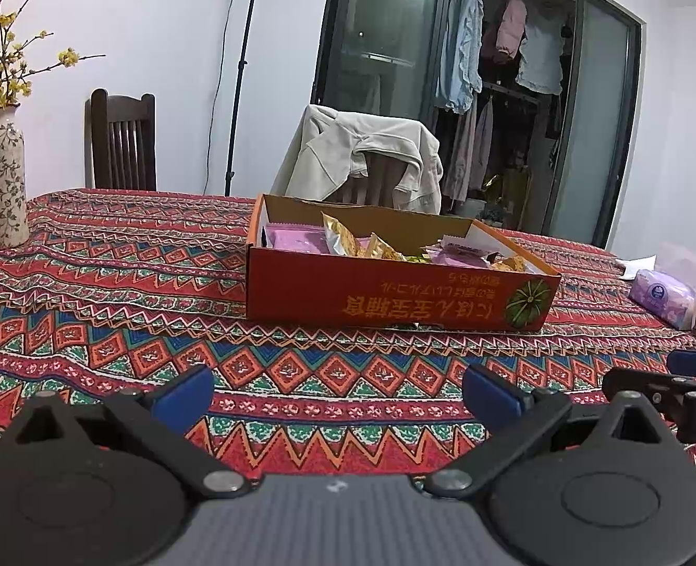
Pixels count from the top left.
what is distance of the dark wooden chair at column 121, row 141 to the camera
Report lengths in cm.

Roughly 90 cm.

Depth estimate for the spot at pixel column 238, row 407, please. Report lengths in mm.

I'd say 238 mm.

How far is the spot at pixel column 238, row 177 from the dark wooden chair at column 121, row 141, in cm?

Around 98 cm.

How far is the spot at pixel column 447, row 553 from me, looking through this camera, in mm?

44 mm, roughly.

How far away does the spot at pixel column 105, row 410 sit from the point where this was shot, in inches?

It's 3 in away.

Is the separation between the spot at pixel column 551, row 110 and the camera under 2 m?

no

